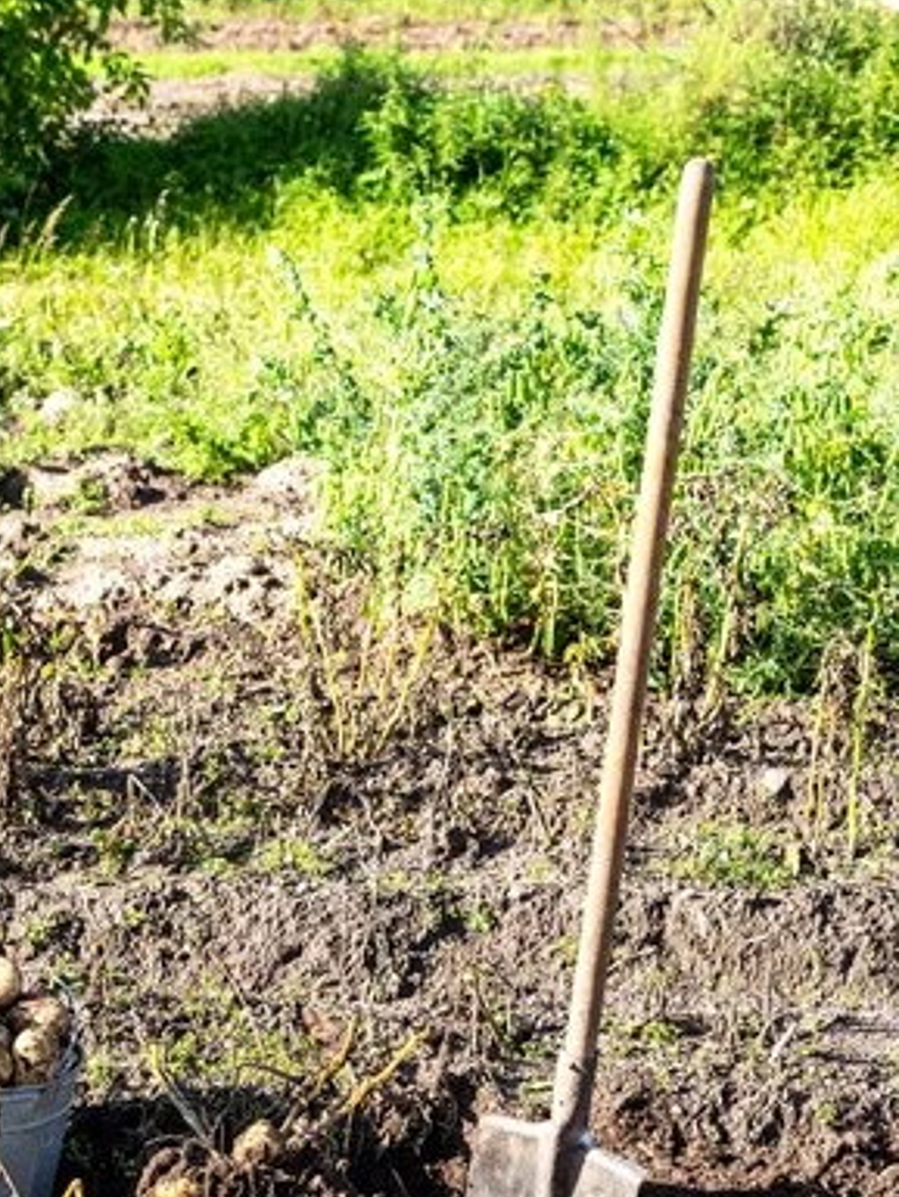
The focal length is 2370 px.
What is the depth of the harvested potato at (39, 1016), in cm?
372.9
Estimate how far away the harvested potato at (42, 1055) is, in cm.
368.8
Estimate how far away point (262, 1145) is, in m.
3.91
